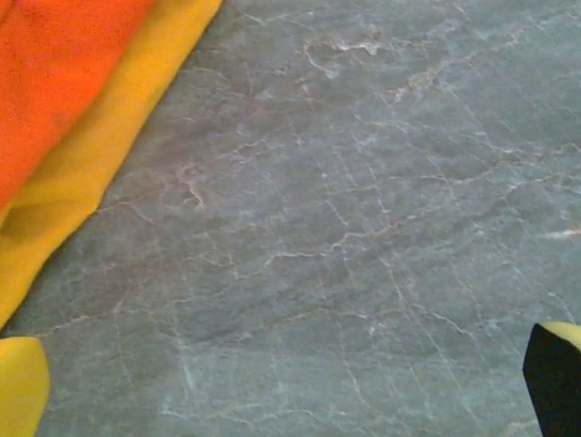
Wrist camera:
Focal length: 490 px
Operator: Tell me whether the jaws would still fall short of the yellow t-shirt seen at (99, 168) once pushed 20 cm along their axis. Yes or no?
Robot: no
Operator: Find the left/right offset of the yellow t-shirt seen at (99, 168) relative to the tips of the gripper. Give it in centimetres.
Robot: left 7.3 cm
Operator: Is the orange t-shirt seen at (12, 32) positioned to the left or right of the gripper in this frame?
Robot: left
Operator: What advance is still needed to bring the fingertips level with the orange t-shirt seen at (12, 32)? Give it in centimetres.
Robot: around 9.0 cm
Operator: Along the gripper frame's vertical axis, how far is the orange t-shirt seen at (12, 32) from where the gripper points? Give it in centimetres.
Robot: up 4.4 cm
